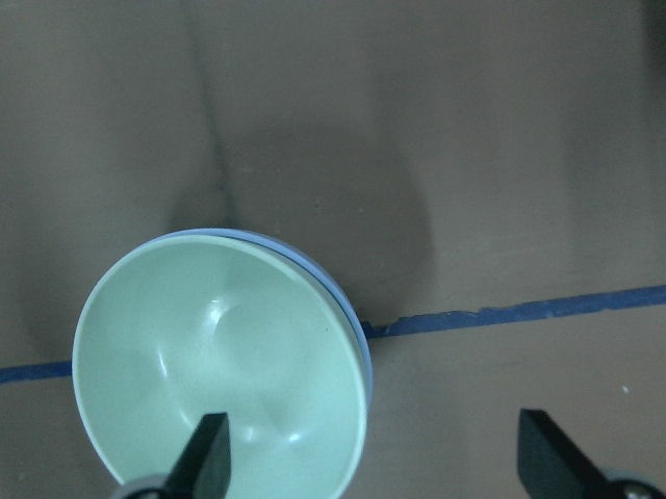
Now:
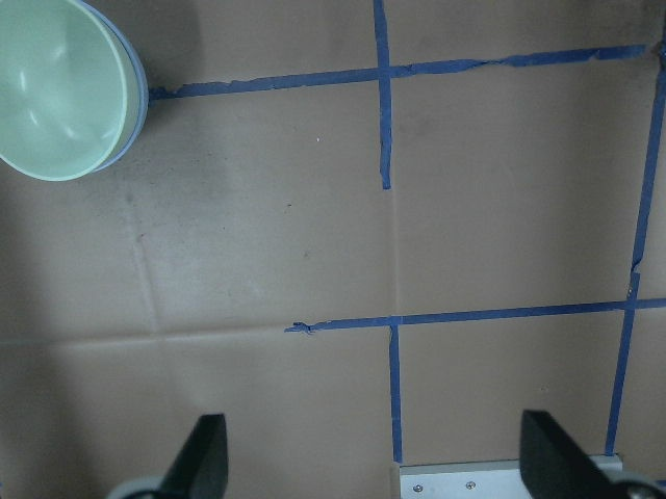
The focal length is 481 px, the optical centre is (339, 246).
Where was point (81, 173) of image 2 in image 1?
out of view
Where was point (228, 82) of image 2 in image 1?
[474, 311]
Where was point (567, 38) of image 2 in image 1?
out of view
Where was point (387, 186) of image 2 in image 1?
out of view
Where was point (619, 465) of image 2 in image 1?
out of view
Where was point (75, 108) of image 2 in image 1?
[232, 361]
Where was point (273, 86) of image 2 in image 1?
[551, 313]
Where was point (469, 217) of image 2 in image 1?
out of view
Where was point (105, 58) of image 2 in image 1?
[283, 292]
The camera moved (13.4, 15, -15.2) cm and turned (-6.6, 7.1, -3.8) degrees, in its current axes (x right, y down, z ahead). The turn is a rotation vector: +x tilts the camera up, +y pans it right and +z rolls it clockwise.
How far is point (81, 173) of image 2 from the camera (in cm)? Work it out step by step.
Match in image 1: out of view, so can't triangulate
Depth ≈ 37.6 cm
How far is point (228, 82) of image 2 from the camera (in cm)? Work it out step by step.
Match in image 1: (474, 311)
Lens distortion: small
With the camera's turn undone = (474, 311) rotated by (6.6, -7.1, 3.8) degrees = (408, 261)
Shift in x = 408 - 228 = 180 px
Pixels from centre = 408 - 339 = 69 px
Depth = (focal length · move right - pixels from centre · move ahead) / shift = (481 · 13.4 - 69 · (-15.2)) / 180 = (6445.4 - (-1048.8)) / 180 = 7494.2 / 180 = 41.6 cm
